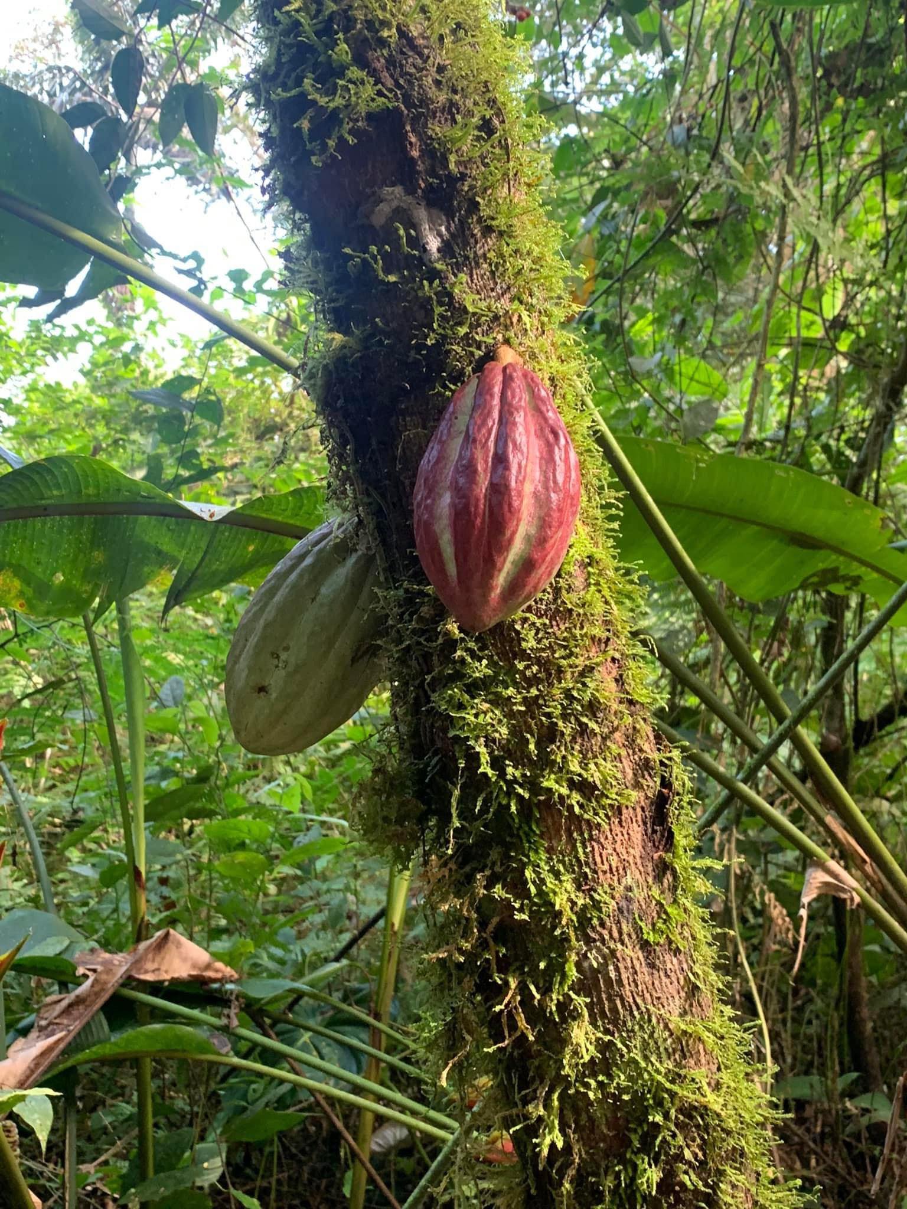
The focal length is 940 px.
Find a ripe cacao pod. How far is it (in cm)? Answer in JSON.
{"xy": [495, 497], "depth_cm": 56.5}
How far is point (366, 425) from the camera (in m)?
0.62
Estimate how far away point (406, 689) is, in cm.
61.7
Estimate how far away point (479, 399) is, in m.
0.57
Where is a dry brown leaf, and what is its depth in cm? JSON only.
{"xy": [161, 961], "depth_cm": 79.7}
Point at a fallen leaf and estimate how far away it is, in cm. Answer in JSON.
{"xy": [822, 886], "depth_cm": 79.9}
